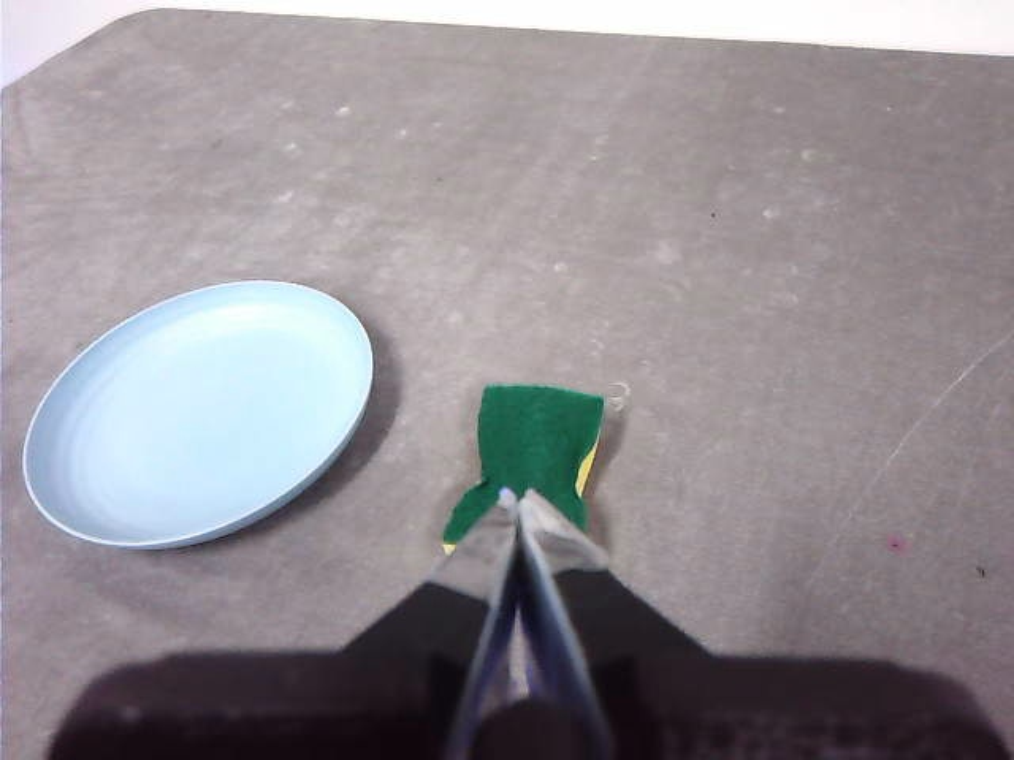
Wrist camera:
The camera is 33 cm above the table.
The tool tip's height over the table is 21 cm.
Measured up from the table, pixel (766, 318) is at 0 cm.
